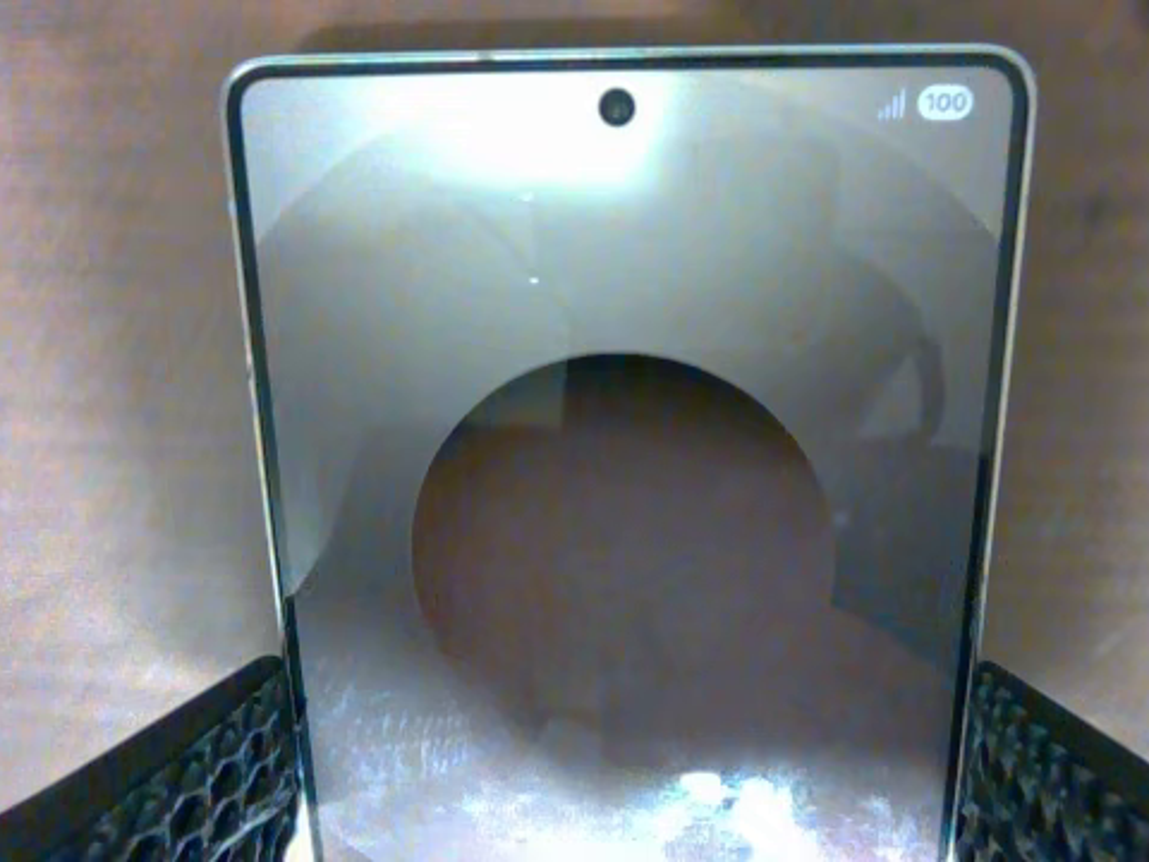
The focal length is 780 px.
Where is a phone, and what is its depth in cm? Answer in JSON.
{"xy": [633, 266], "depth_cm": 8.3}
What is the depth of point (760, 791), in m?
0.098
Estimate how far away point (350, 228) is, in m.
0.083
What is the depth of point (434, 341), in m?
0.086
